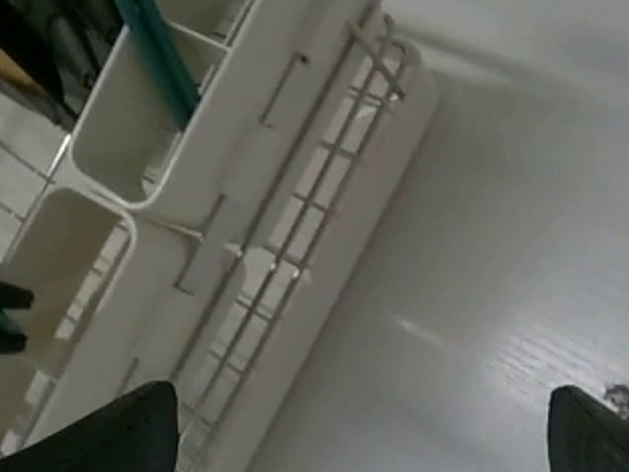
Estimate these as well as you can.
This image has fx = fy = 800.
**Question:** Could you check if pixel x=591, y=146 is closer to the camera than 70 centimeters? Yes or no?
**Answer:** Yes

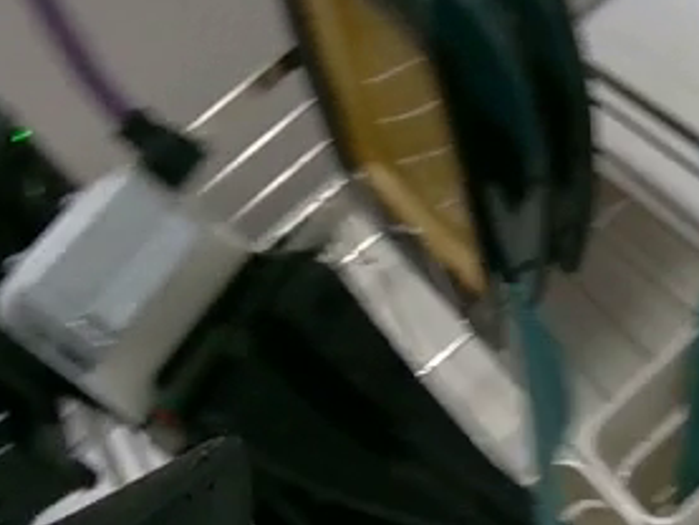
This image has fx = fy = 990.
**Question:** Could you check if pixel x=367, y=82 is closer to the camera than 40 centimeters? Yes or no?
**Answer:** No

